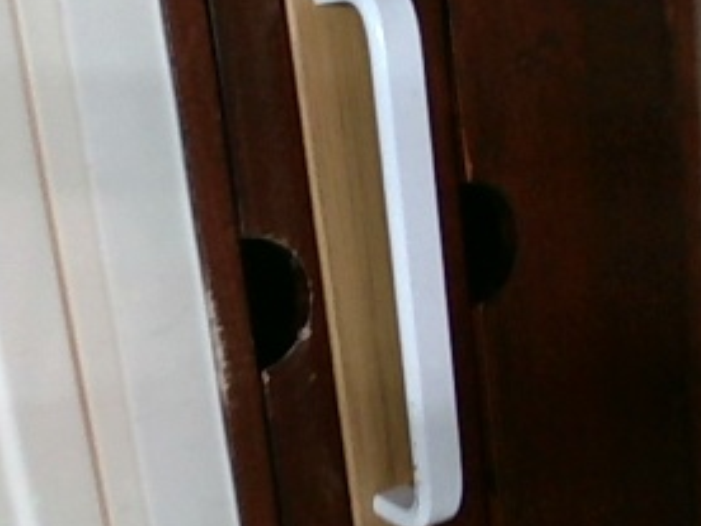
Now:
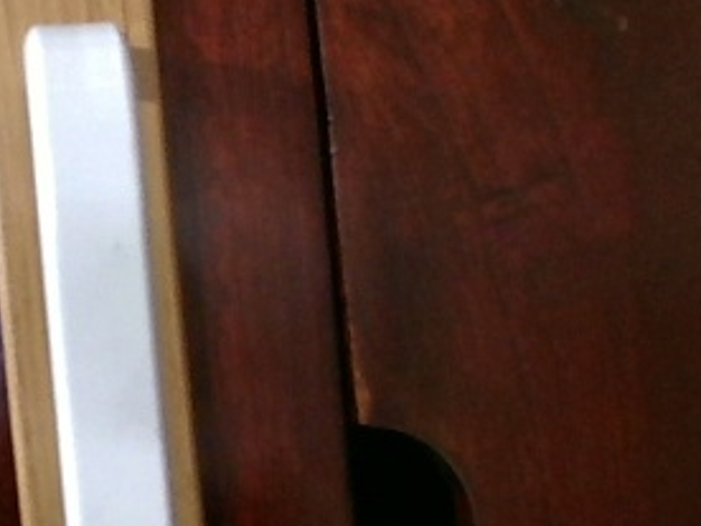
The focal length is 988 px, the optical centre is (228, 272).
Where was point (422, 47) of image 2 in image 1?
out of view
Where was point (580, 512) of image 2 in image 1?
[565, 216]
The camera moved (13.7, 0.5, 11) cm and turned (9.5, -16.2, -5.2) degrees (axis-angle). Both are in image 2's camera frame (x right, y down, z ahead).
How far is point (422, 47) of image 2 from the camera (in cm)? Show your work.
Match in image 1: out of view, so can't triangulate
Estimated depth: about 16.6 cm
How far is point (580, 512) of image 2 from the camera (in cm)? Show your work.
Match in image 1: (565, 216)
Lens distortion: small
Corrected for the turn = (565, 216) rotated by (-9.5, 16.2, 5.2) degrees = (922, 436)
Parallax in x = 922 - 580 = 342 px
Pixels from centre = 922 - 228 = 694 px
Depth = (focal length * move right - pixels from centre * move ahead) / parallax = (988 * 13.7 - 694 * 11) / 342 = (13535.6 - 7634) / 342 = 5901.6 / 342 = 17.3 cm
